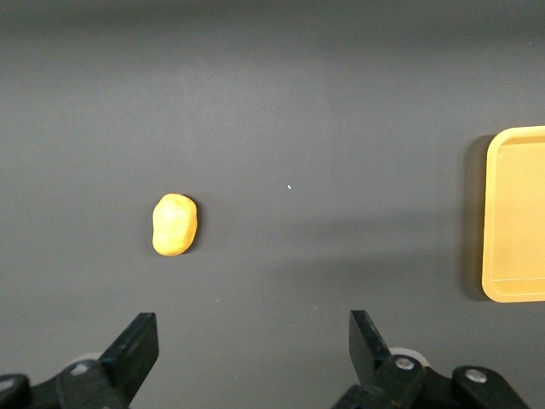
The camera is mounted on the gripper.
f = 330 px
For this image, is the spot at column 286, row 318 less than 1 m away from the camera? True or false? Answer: true
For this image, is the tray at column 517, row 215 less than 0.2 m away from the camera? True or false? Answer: false
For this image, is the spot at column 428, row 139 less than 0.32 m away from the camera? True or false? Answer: false
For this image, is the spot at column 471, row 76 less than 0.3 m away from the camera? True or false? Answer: false
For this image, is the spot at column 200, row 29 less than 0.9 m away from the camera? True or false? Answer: true
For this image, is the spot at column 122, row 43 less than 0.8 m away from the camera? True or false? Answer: true
